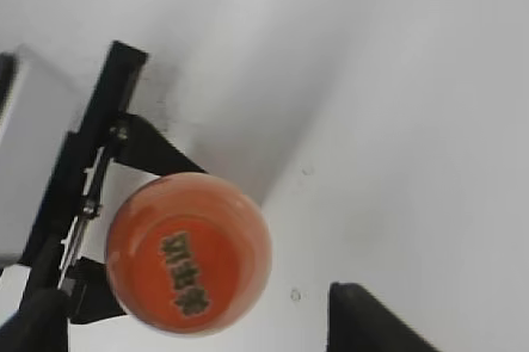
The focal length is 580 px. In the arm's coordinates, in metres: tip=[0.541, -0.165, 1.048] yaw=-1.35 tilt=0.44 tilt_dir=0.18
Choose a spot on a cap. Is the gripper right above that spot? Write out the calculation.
Cap: pixel (186, 254)
Where the gripper would land: (197, 315)
Gap right in the image: about -0.003 m
Gap up in the image: about 0.015 m
Image right, in the arm's axes = (cos(yaw), sin(yaw)) = (cos(-1.35), sin(-1.35)) = (0.219, -0.976)
Image up, in the arm's axes = (-sin(yaw), cos(yaw)) = (0.976, 0.219)
Move = gap right * image right + gap up * image up = -0.003 * (0.219, -0.976) + 0.015 * (0.976, 0.219) = (0.014, 0.006) m
New position = tip + move = (0.541, -0.165) + (0.014, 0.006) = (0.555, -0.159) m
Distance to move = sqrt(0.014^2 + 0.006^2) = 0.015 m
Lined up (within 0.02 m)? 0.015 < 0.02, so yes
